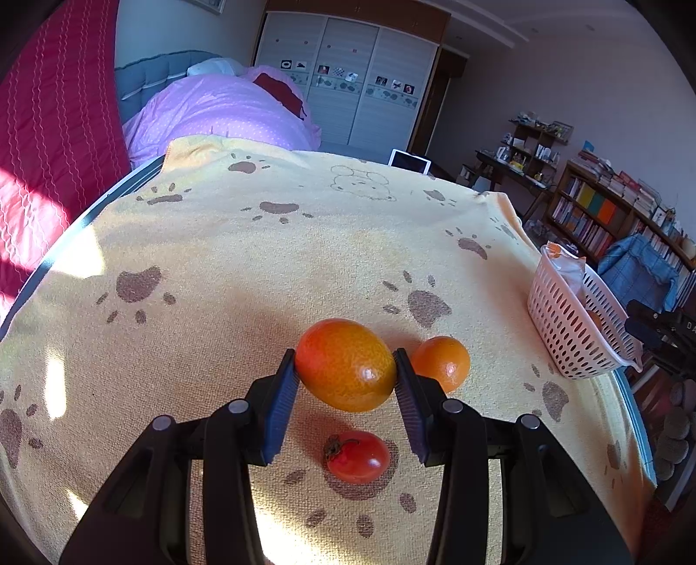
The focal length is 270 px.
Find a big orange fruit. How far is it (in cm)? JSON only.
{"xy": [344, 363], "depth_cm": 9.8}
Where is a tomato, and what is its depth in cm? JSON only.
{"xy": [359, 457], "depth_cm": 10.3}
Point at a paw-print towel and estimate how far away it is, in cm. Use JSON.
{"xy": [182, 297], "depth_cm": 16.8}
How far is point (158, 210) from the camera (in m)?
0.228
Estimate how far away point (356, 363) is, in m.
0.099
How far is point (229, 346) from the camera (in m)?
0.152
